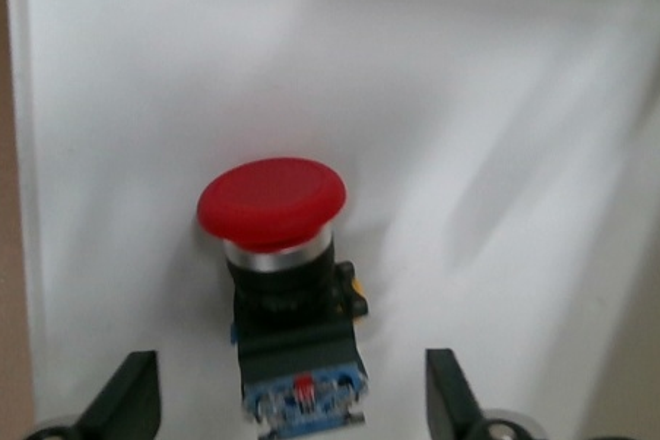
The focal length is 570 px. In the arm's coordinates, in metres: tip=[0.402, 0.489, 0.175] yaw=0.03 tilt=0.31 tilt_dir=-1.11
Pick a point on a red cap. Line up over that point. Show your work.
Red cap: pixel (269, 205)
Going straight down, the gripper lands at: (291, 369)
Offset right in the image ≈ -0.003 m
Offset up in the image ≈ 0.050 m
Image right, in the arm's axes = (cos(yaw), sin(yaw)) = (cos(0.03), sin(0.03)) = (1.000, 0.030)
Image up, in the arm's axes = (-sin(yaw), cos(yaw)) = (-0.030, 1.000)
Move = offset right × image right + offset up × image up = -0.003 × (1.000, 0.030) + 0.050 × (-0.030, 1.000) = (-0.005, 0.050) m
Goal = tip + move = (0.402, 0.489) + (-0.005, 0.050) = (0.397, 0.539) m
Length of the move = √((-0.005)² + 0.050²) = 0.050 m
Lined up to begin with (within 0.02 m)? 0.050 ≥ 0.02, so no
